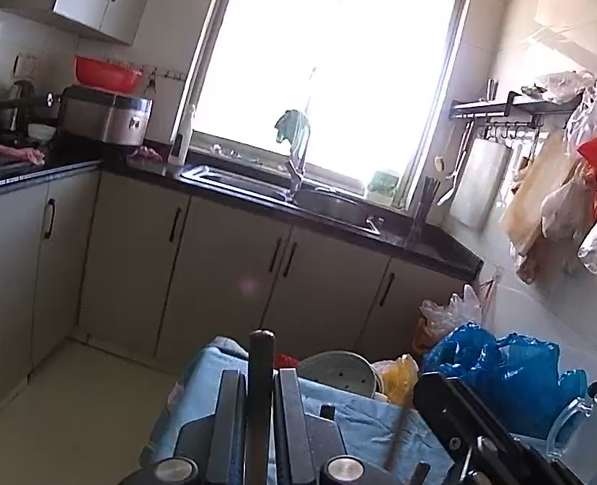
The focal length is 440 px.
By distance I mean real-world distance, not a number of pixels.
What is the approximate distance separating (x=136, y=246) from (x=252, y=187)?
19.81 inches

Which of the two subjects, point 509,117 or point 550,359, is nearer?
point 550,359

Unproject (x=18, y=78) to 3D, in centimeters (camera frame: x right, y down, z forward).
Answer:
(-114.7, -70.8, 148.8)

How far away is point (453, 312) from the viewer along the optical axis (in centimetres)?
136.4

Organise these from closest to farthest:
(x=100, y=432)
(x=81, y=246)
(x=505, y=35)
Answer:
1. (x=100, y=432)
2. (x=81, y=246)
3. (x=505, y=35)

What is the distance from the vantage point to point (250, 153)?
2.13 m

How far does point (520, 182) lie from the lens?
1.33m

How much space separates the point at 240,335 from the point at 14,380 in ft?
2.79

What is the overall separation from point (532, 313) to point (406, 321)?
1.802 ft

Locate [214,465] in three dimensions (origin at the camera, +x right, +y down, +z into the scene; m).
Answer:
(-0.016, 0.045, 0.080)

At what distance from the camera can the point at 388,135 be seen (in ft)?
6.85

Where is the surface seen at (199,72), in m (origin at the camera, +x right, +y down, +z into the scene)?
(-0.469, -0.836, 2.012)

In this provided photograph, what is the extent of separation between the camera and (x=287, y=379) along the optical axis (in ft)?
0.39

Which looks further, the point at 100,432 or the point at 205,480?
the point at 100,432

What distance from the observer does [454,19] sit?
1937 mm

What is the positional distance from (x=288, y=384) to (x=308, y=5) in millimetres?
2222

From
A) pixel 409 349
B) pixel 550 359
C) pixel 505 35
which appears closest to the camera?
pixel 550 359

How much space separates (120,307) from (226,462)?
67.14 inches

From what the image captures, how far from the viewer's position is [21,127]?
1.42 metres

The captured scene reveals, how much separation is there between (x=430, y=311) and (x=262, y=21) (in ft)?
5.14

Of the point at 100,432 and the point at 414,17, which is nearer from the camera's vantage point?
the point at 100,432

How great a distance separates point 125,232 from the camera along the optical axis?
1.55m

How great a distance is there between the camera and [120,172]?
4.918 feet
